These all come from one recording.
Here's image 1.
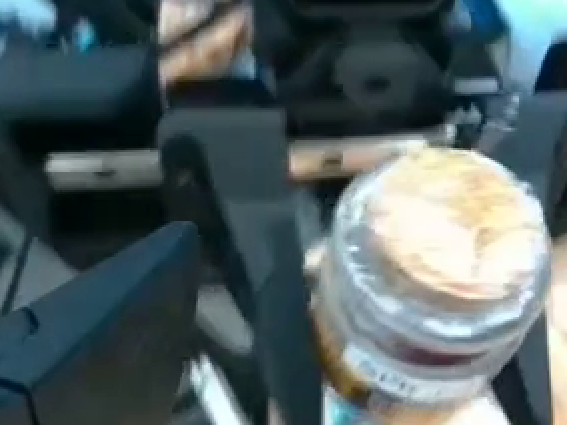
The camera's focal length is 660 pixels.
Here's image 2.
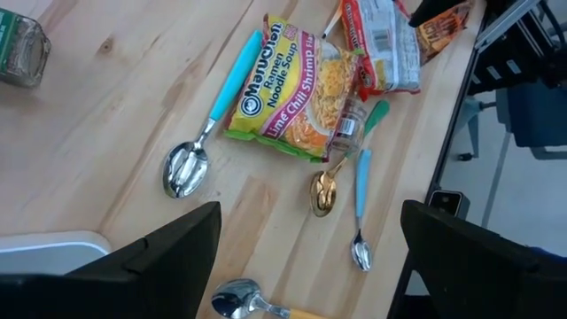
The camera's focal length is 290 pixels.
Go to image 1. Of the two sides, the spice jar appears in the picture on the right.
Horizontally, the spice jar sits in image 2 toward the left.
